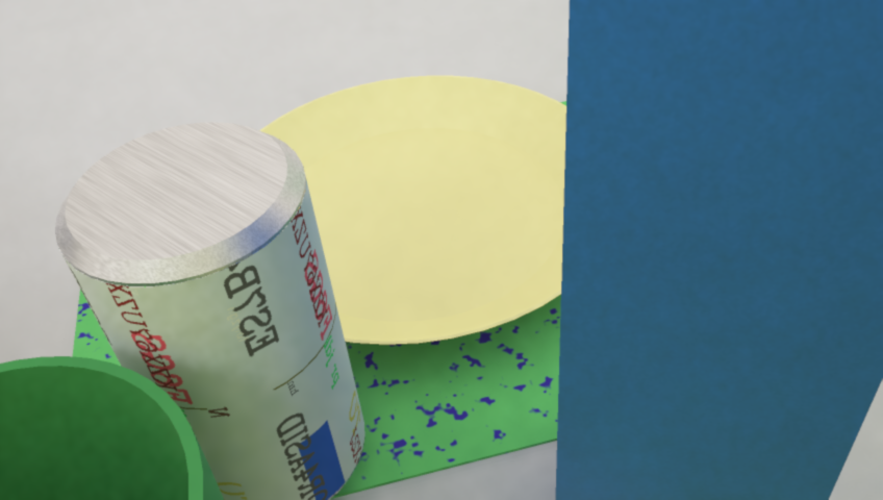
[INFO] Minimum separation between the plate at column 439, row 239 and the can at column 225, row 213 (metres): 0.005
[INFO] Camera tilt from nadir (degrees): 48
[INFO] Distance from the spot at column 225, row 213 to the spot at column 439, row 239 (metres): 0.171
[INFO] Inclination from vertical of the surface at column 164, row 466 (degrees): 2
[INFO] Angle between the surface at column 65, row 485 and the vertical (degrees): 4
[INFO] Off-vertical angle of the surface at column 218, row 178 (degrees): 90
